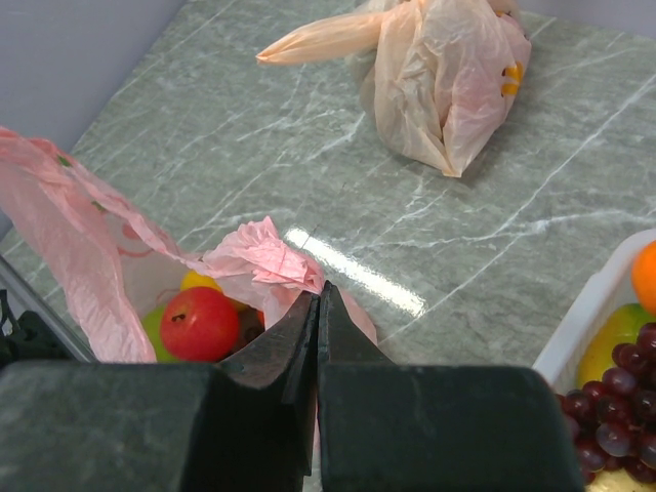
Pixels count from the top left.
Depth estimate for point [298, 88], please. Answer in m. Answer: 0.603 m
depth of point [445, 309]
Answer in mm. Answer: 437 mm
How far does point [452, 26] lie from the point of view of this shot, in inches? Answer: 14.8 in
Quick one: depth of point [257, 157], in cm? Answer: 58.3 cm
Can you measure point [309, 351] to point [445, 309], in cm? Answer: 37.1 cm
